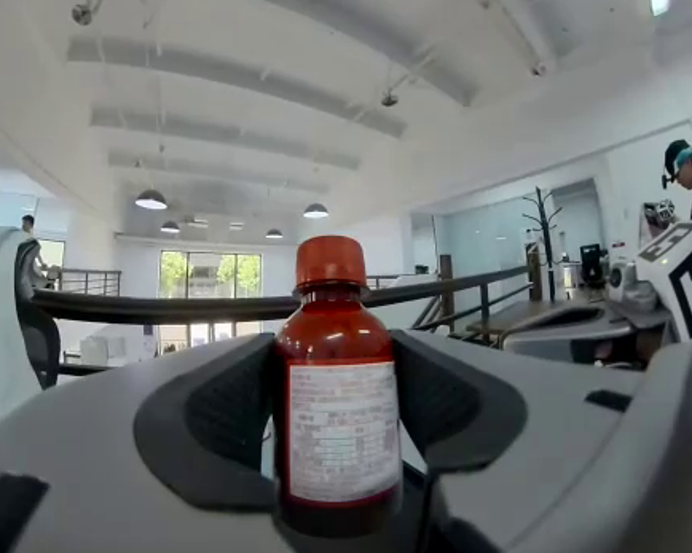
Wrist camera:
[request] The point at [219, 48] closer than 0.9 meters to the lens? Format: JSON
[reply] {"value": false}
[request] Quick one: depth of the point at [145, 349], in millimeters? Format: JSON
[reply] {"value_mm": 5392}
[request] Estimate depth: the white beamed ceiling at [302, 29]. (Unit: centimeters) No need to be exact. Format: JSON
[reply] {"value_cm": 181}
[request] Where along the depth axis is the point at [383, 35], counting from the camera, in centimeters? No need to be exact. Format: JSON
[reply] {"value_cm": 194}
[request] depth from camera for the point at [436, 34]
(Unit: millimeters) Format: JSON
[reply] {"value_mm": 1871}
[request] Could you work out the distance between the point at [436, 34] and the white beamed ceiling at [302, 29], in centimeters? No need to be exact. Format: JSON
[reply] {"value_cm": 163}
